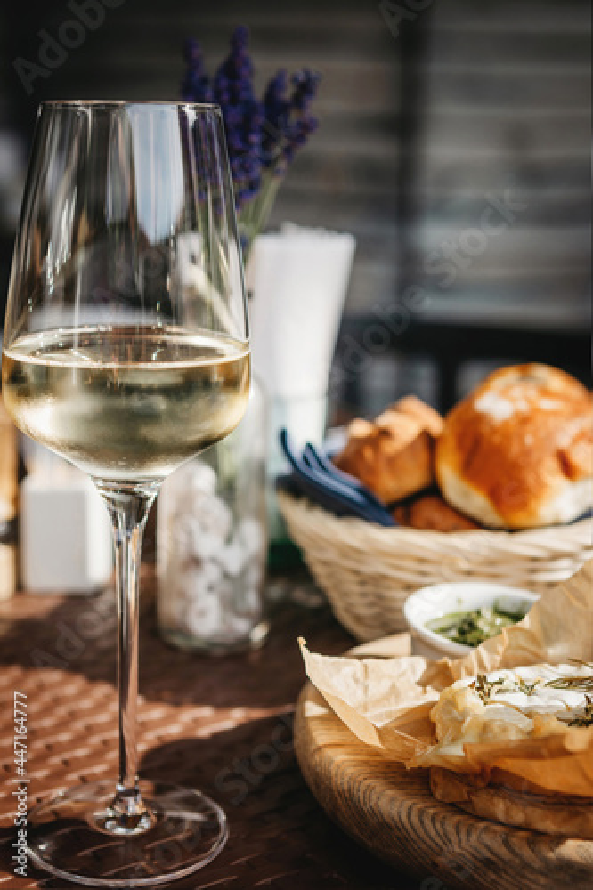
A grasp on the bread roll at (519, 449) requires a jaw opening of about 4 inches.
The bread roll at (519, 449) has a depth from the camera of 37 inches.
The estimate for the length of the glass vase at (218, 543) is 6 inches.
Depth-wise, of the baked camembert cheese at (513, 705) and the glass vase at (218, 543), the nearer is the baked camembert cheese.
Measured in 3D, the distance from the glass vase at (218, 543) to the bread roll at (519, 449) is 7 inches.
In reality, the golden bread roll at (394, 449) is 2 inches wide.
